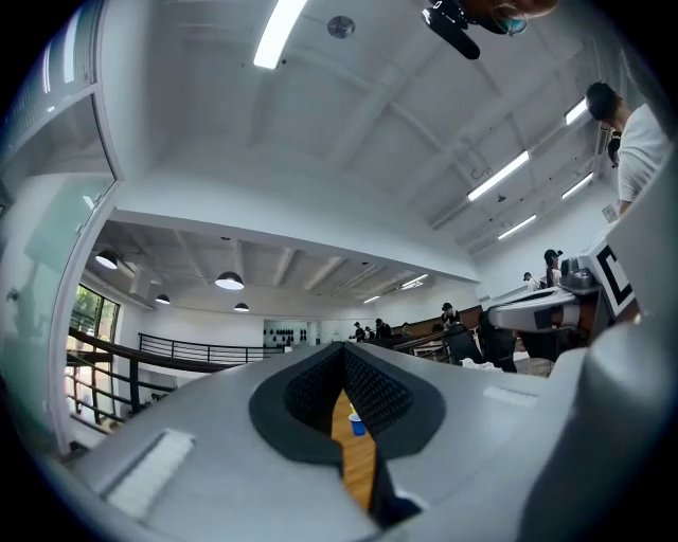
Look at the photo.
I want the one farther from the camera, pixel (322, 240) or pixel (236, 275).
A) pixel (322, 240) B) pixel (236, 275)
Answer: B)
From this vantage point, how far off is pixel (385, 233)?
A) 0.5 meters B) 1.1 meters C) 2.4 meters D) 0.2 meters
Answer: C)
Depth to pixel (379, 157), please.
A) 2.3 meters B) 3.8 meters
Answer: A)
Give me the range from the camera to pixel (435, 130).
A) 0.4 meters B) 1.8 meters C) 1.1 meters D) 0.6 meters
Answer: B)
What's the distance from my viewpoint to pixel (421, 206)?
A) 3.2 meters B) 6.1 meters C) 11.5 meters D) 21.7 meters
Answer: A)
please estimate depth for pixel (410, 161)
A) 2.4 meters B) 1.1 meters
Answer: A)
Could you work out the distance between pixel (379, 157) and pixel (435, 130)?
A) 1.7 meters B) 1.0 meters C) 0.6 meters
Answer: B)
